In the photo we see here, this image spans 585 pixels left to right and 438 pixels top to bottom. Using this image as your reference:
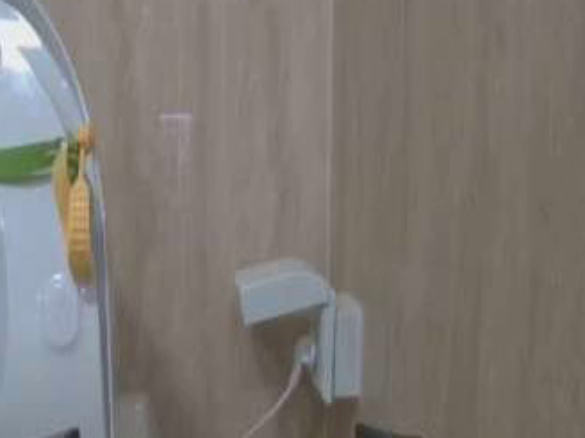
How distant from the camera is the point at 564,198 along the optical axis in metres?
0.448

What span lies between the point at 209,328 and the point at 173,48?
0.309 meters

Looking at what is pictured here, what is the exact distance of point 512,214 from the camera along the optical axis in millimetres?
510

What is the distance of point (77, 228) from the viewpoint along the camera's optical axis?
44.8 cm

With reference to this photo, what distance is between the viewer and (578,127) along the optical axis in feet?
1.434

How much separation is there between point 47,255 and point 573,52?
1.367ft

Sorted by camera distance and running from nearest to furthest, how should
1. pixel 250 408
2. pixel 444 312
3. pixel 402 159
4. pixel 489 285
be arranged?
pixel 489 285, pixel 444 312, pixel 402 159, pixel 250 408

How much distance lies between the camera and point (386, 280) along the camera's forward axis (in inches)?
30.03

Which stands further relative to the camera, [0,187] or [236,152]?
[236,152]

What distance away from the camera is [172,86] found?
2.731ft

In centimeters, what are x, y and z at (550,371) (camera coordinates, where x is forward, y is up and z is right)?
(45.5, -8.5, 18.6)

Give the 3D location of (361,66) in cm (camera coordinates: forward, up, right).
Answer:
(86.7, 16.3, 9.3)

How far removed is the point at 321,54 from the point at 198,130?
20.2 centimetres

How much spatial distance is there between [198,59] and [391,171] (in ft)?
0.985

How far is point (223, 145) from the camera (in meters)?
0.847

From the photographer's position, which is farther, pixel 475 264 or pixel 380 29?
pixel 380 29

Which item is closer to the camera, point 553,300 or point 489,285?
point 553,300

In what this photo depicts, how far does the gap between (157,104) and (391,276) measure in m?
0.372

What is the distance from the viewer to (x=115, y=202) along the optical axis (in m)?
0.809

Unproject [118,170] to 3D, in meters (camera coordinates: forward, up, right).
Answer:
(0.812, 0.054, -0.252)

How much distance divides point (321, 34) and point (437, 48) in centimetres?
27.2

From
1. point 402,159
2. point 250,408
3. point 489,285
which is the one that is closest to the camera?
point 489,285

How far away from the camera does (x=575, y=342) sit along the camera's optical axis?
43.2 cm
